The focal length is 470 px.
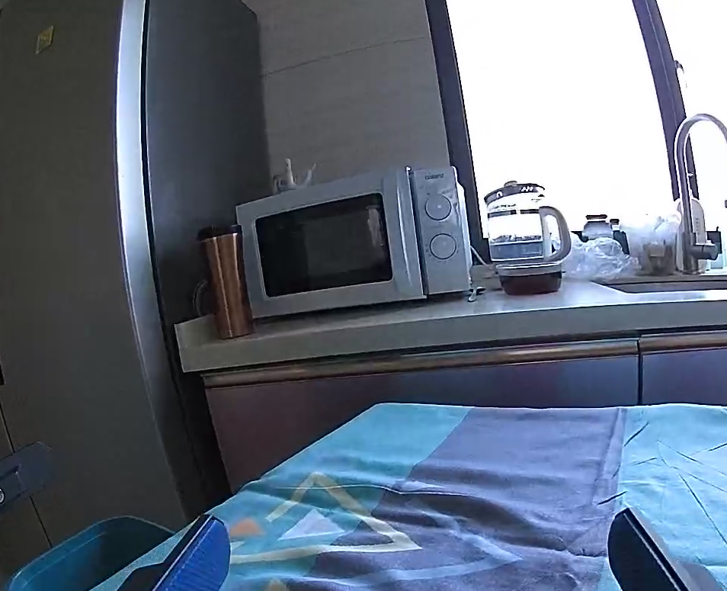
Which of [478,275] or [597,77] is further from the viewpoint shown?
[597,77]

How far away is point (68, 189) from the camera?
708mm

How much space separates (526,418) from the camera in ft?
1.43

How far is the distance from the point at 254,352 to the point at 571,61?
1.23 m

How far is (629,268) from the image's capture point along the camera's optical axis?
982 mm

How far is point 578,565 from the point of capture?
20.7 centimetres

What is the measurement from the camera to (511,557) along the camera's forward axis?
229mm

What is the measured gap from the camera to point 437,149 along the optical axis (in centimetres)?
120.5

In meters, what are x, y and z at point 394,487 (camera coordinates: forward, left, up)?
(0.335, -0.022, -0.146)

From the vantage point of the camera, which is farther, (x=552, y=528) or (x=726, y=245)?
(x=726, y=245)

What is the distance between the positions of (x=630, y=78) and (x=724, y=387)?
1.05 m

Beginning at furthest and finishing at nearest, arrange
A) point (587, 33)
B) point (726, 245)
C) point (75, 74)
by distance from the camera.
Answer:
1. point (587, 33)
2. point (726, 245)
3. point (75, 74)

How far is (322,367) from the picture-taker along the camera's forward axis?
721mm

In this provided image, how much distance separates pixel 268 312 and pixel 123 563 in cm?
59.0

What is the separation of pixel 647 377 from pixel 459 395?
0.953 ft

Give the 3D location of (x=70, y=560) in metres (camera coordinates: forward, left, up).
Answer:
(0.388, 0.343, -0.270)

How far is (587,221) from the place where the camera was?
1.14 meters

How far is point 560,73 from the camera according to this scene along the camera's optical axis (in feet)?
4.00

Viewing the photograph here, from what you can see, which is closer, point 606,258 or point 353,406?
point 353,406

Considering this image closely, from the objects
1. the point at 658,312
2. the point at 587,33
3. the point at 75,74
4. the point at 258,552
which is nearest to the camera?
the point at 258,552

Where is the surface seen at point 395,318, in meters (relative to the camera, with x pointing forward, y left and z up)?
(0.729, -0.050, -0.036)

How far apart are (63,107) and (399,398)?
0.82m

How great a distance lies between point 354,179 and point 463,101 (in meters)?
0.64
